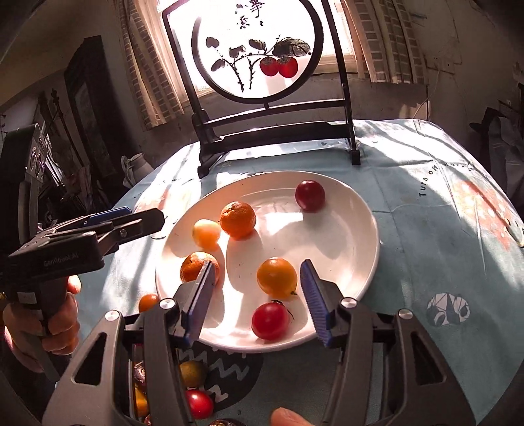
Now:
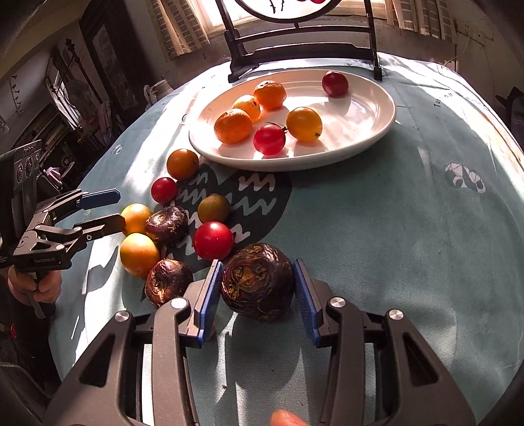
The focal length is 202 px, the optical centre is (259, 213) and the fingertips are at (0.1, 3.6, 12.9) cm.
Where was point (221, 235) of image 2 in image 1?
[202, 405]
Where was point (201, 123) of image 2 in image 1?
[167, 259]
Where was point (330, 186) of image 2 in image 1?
[302, 353]
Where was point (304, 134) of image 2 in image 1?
[274, 293]
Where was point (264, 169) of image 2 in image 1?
[237, 351]
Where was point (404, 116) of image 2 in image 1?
[387, 230]
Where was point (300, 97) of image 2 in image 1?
[272, 215]
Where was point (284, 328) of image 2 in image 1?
out of view
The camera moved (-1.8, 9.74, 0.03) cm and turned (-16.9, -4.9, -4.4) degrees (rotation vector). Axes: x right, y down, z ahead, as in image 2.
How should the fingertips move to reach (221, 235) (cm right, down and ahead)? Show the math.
Match in image 1: (202, 405)
Lens distortion: too large to triangulate
Depth by eye ≈ 14.0 cm
Right of the camera = (x − centre x) × depth / focal length = (221 − 259) × 14.0 / 202 = -2.6 cm
Down from the camera = (y − centre y) × depth / focal length = (235 − 213) × 14.0 / 202 = 1.5 cm
Offset = (right, down, depth) − fingertips = (-2.6, 1.5, 14.0) − (0.1, 3.6, 12.9) = (-2.7, -2.1, 1.1) cm
Is that point where the fingertips would close? no
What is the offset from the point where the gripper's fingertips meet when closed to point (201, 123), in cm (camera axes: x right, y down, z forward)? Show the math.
Match in image 1: (167, 259)
Lens distortion: too large to triangulate
Depth by eye ≈ 24.8 cm
Right of the camera ≈ -7.9 cm
Down from the camera ≈ -12.3 cm
Offset = (right, down, depth) − fingertips = (-7.9, -12.3, 24.8) − (0.1, 3.6, 12.9) = (-8.0, -15.9, 11.9) cm
Is that point where the fingertips would close? no
